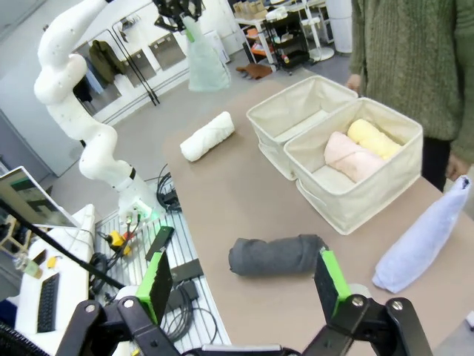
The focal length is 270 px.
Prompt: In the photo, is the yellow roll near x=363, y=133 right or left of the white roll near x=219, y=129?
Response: right

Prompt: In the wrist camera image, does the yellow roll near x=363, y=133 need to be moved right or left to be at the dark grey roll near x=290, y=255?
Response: left

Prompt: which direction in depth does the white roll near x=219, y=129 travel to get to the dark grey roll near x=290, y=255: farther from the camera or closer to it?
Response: closer

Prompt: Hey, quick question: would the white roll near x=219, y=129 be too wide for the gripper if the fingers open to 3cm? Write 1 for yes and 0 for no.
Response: 1

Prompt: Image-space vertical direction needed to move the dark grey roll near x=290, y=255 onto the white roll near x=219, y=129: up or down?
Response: up

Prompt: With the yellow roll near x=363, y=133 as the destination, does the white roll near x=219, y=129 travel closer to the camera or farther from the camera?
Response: closer

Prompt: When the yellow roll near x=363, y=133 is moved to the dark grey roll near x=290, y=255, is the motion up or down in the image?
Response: down

